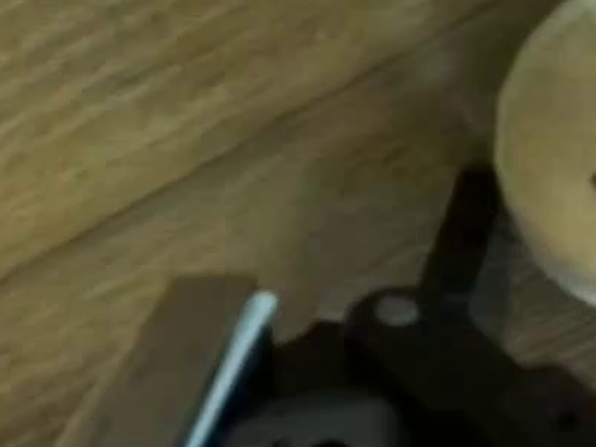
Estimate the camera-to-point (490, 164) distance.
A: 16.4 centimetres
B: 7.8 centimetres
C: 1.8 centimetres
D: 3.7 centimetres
A
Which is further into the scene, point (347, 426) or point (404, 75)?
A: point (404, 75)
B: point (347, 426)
A
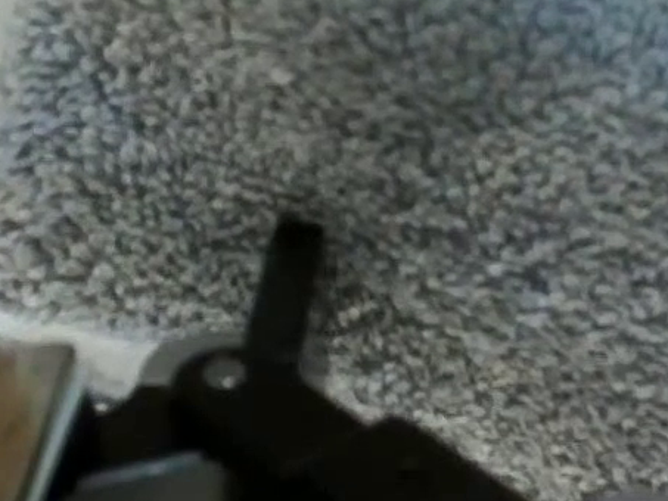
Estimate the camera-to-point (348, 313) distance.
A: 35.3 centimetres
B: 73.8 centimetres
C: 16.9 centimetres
C
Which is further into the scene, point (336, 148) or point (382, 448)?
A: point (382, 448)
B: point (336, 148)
B
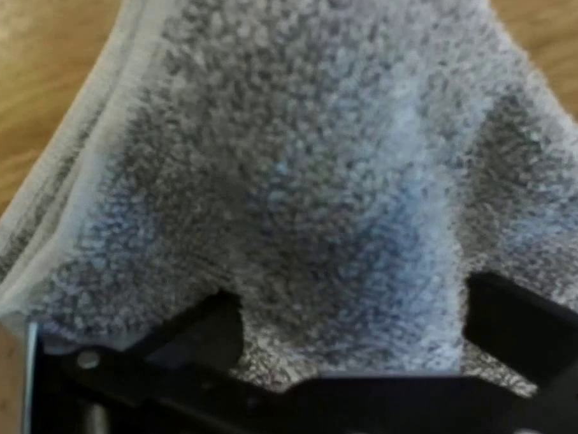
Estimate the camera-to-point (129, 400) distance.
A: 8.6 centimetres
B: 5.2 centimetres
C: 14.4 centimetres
A
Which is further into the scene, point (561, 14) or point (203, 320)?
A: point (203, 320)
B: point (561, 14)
B
